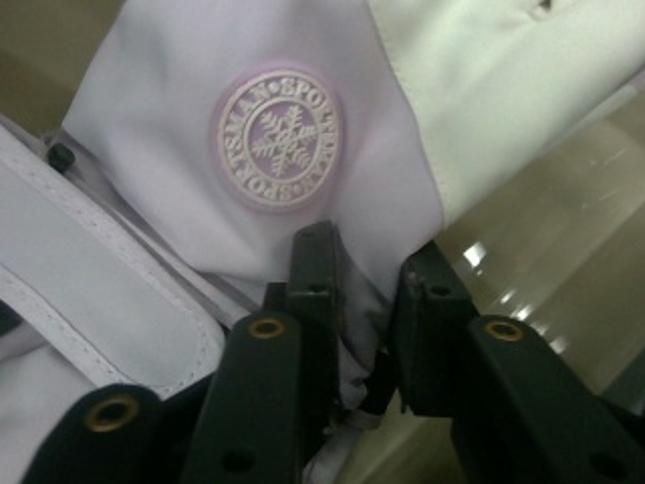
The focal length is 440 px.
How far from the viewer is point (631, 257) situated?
0.159 meters

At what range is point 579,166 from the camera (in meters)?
0.169

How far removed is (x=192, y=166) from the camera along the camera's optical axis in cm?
8.5

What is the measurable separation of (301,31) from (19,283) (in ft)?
0.223

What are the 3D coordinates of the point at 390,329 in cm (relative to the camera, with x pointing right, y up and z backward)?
(1.4, -1.8, -9.1)

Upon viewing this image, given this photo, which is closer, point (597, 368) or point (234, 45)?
point (234, 45)

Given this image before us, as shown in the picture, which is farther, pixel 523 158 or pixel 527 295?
pixel 527 295

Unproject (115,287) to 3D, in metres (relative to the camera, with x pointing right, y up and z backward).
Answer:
(-0.039, -0.008, -0.081)

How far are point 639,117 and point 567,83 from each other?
12.4 cm

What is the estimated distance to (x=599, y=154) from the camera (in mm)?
170

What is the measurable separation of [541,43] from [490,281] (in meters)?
0.096

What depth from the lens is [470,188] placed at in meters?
0.087

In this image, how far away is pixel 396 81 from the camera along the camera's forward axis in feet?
0.266

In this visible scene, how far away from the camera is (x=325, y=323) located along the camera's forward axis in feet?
0.245

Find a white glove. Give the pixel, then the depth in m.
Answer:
(162, 91), 0.082 m

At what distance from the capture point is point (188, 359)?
81 millimetres

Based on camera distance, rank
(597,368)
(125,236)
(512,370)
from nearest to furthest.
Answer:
(512,370) < (125,236) < (597,368)
